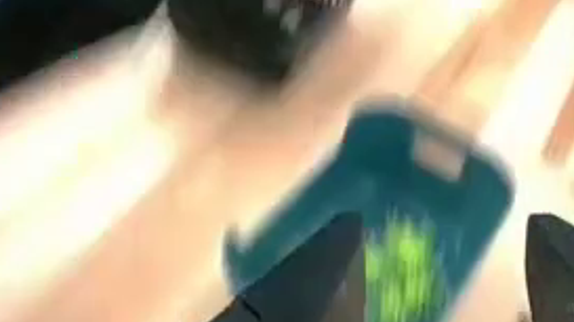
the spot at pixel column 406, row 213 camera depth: 16.0 inches
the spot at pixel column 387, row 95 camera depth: 19.2 inches
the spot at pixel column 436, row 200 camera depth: 15.8 inches
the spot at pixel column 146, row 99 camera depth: 18.0 inches
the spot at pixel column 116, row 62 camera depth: 18.8 inches
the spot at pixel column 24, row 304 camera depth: 13.8 inches
